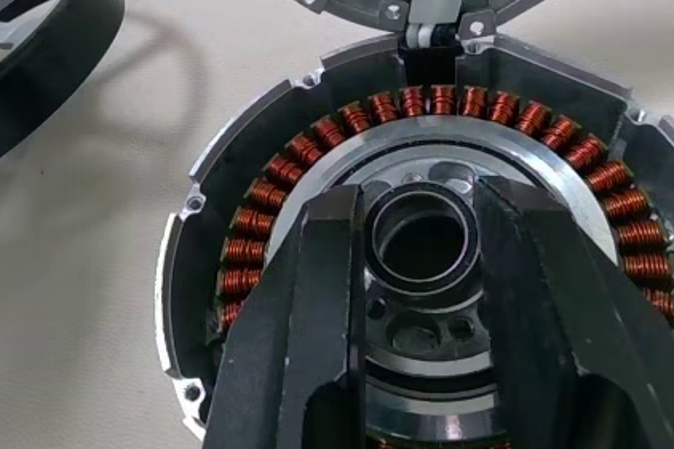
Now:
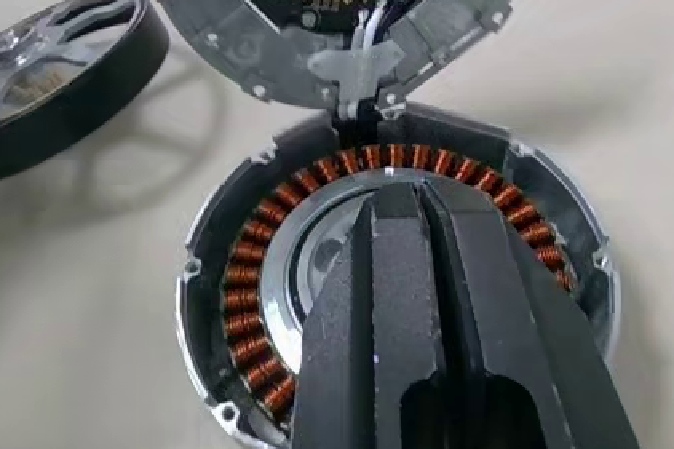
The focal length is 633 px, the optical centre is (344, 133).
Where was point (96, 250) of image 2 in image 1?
[60, 270]
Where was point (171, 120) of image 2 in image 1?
[138, 106]
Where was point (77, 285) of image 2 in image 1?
[39, 316]
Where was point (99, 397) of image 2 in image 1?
out of view
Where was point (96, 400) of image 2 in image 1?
out of view
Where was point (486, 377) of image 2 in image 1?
on the gripper
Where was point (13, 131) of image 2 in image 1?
out of view
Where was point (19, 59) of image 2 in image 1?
out of view
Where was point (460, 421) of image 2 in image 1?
on the gripper
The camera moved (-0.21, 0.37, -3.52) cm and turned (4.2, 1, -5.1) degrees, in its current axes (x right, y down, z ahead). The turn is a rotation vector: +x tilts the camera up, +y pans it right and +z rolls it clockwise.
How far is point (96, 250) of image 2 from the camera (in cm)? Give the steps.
Same point in image 1: (60, 270)
Lens distortion: small
Without the rotation = (60, 270) rotated by (-4.2, -1, 5.1) degrees = (28, 294)
Parallax in x = 28 - 96 = -68 px
Pixels from centre = 28 - 344 = -316 px
Depth = (focal length × move right - pixels from centre × move ahead) / parallax = (633 × (-0.21) - (-316) × (-3.52)) / (-68) = (-132.93 - 1112.32) / (-68) = -1245.25 / (-68) = 18.3 cm
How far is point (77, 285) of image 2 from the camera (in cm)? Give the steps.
Same point in image 1: (39, 316)
Lens distortion: small
Without the rotation = (39, 316) rotated by (-4.2, -1, 5.1) degrees = (0, 340)
Parallax in x = 0 - 77 = -77 px
Pixels from centre = 0 - 344 = -344 px
Depth = (focal length × move right - pixels from centre × move ahead) / parallax = (633 × (-0.21) - (-344) × (-3.52)) / (-77) = (-132.93 - 1210.88) / (-77) = -1343.81 / (-77) = 17.5 cm
